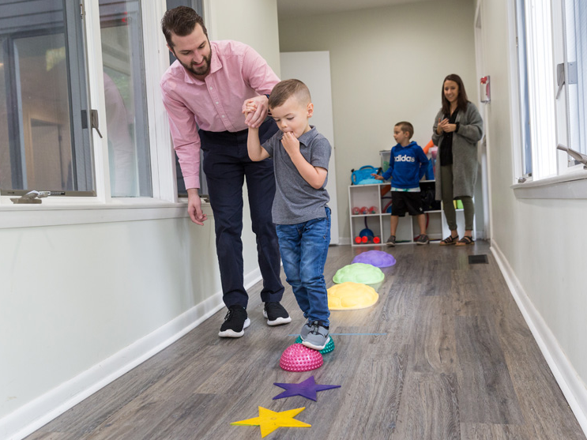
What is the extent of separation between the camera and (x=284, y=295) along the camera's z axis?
118 inches

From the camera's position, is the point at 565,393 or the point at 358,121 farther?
the point at 358,121

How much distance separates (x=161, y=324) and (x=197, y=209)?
1.64 feet

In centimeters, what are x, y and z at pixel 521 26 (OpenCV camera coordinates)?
(105, -89, 251)

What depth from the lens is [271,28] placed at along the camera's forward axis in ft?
13.6

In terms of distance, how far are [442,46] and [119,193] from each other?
455 centimetres

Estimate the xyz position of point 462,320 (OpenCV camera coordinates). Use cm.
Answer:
(69, 41, 224)

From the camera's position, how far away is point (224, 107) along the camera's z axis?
2.20 metres

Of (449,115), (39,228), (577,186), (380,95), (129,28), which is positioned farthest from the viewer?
(380,95)

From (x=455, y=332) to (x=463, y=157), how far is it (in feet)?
9.11

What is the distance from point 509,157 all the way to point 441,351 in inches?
60.4

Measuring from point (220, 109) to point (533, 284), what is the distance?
1406mm

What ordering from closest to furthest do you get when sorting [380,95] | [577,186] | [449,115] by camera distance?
[577,186] < [449,115] < [380,95]

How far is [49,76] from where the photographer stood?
169 centimetres

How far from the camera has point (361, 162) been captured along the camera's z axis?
597cm

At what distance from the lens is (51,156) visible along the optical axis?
5.54ft

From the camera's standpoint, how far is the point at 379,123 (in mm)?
5911

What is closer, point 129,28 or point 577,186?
point 577,186

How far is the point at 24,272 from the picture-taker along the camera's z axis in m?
1.43

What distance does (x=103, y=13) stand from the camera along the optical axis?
2037mm

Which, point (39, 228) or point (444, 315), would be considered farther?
point (444, 315)

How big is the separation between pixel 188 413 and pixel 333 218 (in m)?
4.49

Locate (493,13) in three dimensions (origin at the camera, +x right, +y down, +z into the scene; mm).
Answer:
(1287, -1327, 3516)
